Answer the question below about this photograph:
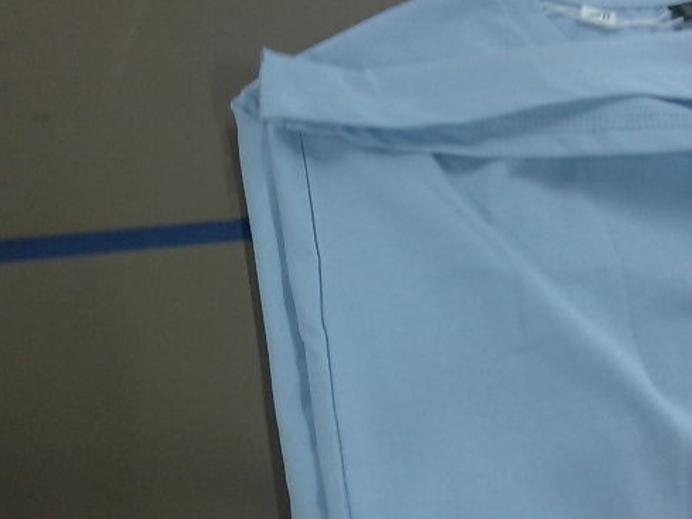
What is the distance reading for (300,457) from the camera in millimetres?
243

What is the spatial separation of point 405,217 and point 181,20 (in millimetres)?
137

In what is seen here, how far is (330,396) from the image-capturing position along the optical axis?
0.250 metres

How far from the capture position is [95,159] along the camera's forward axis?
0.899 feet

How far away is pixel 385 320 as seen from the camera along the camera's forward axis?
0.264m

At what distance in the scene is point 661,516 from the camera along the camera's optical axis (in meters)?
0.255

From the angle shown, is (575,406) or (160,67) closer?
(575,406)

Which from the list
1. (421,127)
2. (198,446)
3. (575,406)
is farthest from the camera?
(421,127)

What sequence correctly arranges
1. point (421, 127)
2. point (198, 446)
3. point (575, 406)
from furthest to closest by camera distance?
point (421, 127) > point (575, 406) > point (198, 446)

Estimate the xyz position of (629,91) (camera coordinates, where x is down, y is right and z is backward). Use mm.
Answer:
(-77, 129, -307)

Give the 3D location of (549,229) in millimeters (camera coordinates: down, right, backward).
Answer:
(-13, 89, -291)

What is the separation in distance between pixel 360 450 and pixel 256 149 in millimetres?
132

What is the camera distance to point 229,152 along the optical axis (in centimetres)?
28.4

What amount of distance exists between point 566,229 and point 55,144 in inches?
8.69

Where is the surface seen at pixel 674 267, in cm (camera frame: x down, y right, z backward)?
(0.4, 14.5, -29.5)

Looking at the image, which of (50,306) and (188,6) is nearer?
(50,306)

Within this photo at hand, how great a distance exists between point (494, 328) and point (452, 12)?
157 millimetres

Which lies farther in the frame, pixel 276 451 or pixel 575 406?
pixel 575 406

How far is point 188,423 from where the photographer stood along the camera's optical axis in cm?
24.3

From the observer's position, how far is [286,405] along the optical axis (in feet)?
0.817

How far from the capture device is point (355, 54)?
307mm

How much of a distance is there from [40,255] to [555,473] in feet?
0.719

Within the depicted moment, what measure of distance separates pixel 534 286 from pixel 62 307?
191 millimetres
